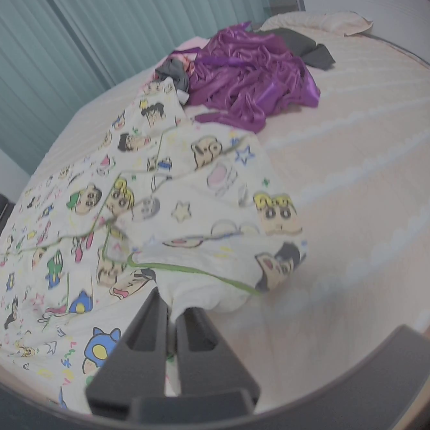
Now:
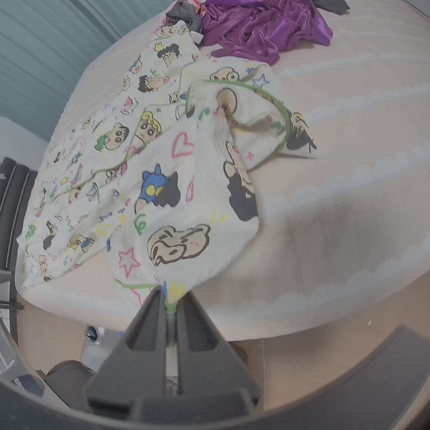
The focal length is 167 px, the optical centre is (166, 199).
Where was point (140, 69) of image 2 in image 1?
[122, 126]
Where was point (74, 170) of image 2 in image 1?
[43, 224]
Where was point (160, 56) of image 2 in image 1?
[144, 113]
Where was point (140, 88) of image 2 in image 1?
[119, 147]
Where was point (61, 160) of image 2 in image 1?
[34, 208]
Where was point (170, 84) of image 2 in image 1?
[150, 147]
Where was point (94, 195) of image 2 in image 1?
[56, 265]
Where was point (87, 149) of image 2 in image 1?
[59, 204]
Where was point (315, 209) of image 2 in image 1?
[301, 317]
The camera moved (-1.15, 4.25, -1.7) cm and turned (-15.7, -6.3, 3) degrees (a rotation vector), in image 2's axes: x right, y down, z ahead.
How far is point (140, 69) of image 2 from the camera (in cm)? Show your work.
Match in image 1: (122, 126)
Lens distortion: too large to triangulate
Estimated depth ≈ 28.4 cm
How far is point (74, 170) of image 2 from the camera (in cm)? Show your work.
Match in image 1: (43, 224)
Lens distortion: too large to triangulate
Estimated depth ≈ 33.2 cm
